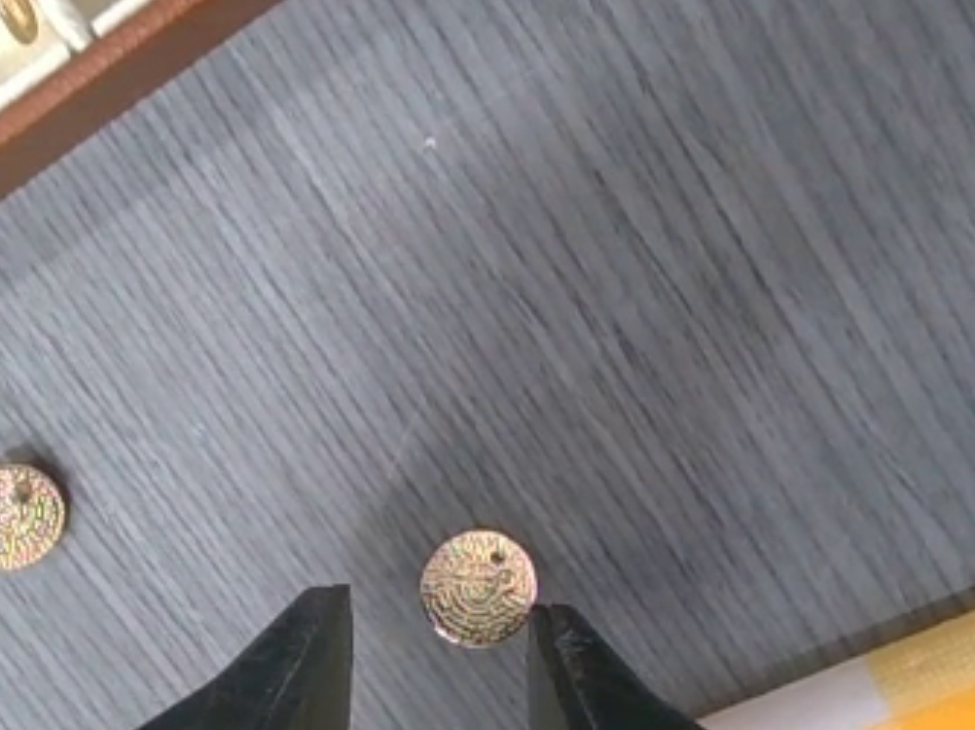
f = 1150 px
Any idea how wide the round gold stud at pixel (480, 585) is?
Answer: about 1.6 centimeters
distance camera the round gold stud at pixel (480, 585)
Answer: about 15.5 centimeters
